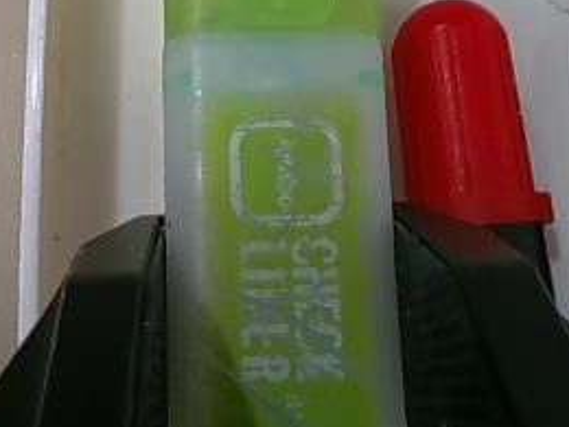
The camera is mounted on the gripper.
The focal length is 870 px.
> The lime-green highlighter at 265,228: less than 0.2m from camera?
yep
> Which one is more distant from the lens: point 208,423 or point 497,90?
point 497,90
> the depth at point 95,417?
0.064m
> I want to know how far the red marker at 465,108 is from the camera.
0.117m
